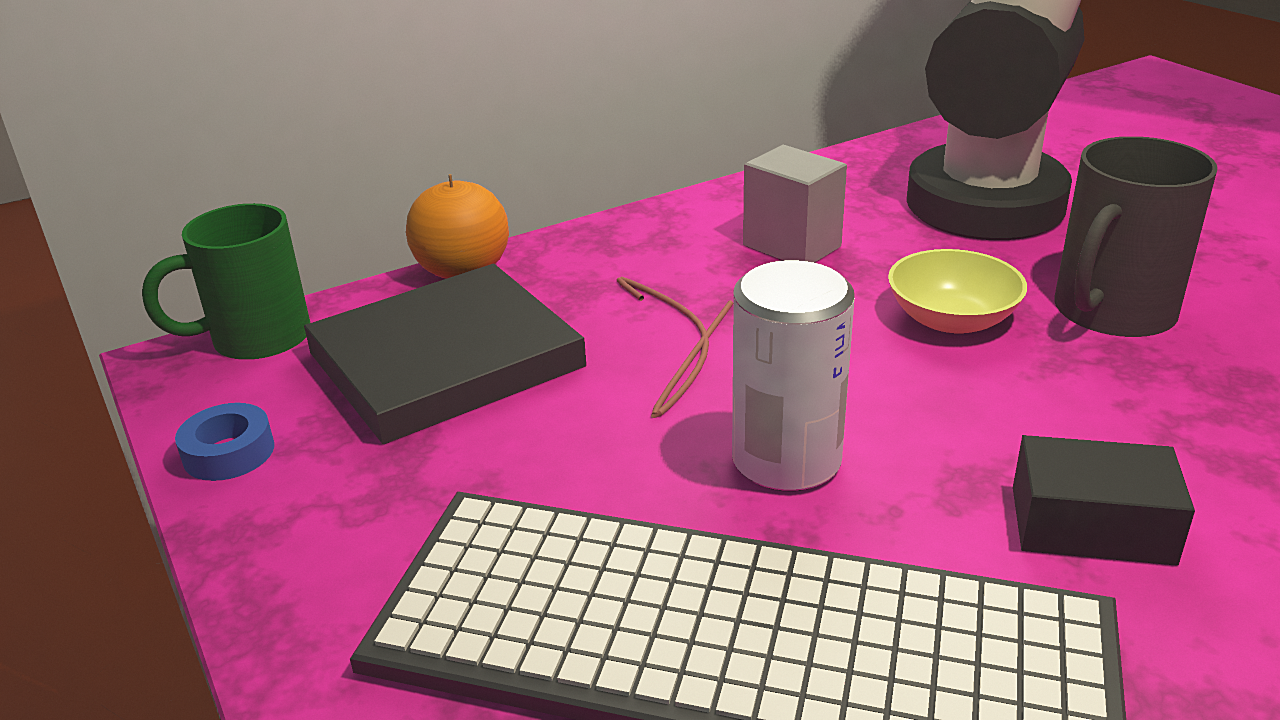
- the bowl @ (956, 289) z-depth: 33.0 inches.
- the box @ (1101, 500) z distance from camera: 23.1 inches.
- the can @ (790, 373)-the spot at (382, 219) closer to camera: The can @ (790, 373).
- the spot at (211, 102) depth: 38.5 inches.
